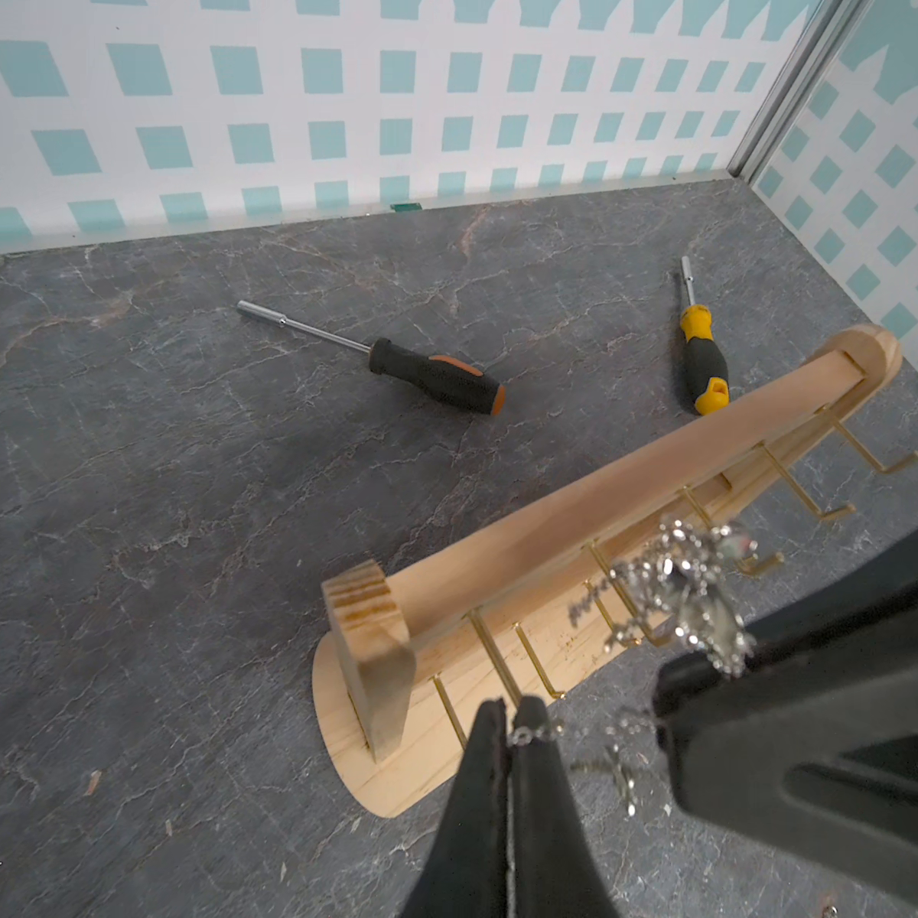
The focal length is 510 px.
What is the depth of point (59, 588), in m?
0.262
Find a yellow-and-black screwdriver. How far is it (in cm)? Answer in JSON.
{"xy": [704, 355], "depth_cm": 43.4}
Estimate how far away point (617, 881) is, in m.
0.255
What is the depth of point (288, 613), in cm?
28.2
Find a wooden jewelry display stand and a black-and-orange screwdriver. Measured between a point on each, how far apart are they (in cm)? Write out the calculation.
Wooden jewelry display stand: pixel (392, 677), depth ≈ 11.3 cm
Black-and-orange screwdriver: pixel (444, 377), depth ≈ 35.4 cm
Offset across the image ≈ 9.4 cm
Depth offset = 35.4 - 11.3 = 24.1 cm
Total distance = √(offset across the image² + depth offset²) = √(9.4² + 24.1²) = 25.9 cm
